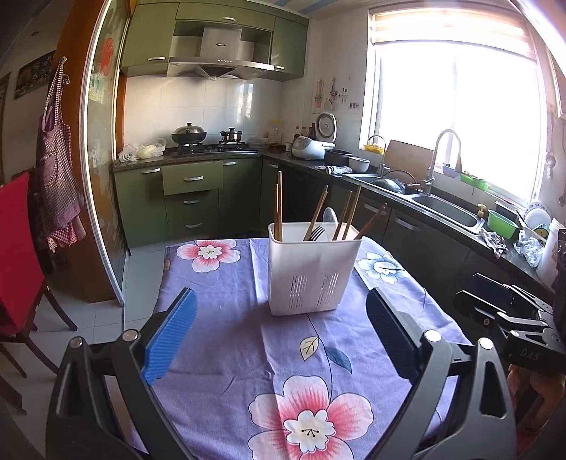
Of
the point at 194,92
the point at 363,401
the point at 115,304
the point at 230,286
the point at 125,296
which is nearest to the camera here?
the point at 363,401

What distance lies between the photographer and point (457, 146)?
3.197 feet

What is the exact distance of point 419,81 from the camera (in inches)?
41.80

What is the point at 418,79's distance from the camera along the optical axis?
3.478ft

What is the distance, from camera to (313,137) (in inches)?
73.45

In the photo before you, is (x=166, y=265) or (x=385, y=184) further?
(x=385, y=184)

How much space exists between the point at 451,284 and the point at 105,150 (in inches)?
82.84

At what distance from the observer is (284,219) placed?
1.71 metres

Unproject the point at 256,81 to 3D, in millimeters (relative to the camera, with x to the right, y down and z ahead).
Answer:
(-269, -1649, 1979)

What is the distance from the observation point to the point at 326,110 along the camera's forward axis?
177.8 centimetres

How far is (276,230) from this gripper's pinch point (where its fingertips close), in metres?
0.21

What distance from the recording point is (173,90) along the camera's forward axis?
158.6 cm

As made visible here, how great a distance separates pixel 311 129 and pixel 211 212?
1.18 metres

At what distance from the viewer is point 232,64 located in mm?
1398

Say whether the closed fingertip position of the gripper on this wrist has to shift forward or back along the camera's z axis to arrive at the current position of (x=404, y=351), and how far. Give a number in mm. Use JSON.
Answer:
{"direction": "back", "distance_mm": 63}

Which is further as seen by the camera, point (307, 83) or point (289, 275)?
point (307, 83)

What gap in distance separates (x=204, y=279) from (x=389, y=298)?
407 mm

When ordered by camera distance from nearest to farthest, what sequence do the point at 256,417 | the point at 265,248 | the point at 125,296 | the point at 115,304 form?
1. the point at 256,417
2. the point at 265,248
3. the point at 115,304
4. the point at 125,296

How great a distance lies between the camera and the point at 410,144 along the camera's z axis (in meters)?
1.23

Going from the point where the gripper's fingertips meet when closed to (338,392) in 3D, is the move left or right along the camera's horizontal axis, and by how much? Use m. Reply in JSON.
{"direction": "right", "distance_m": 0.081}

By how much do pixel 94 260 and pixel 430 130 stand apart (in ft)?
7.53

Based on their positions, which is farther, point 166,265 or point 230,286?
point 166,265

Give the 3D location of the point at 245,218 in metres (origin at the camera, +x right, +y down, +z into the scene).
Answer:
(-0.330, -0.124, 2.016)

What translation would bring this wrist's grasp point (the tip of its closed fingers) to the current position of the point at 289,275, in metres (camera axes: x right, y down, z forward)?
(0.014, 0.031, 0.194)

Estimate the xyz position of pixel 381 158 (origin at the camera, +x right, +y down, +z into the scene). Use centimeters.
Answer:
(75.4, -54.9, 144.2)

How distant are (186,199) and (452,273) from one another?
1.79 m

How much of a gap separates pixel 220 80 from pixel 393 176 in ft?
6.15
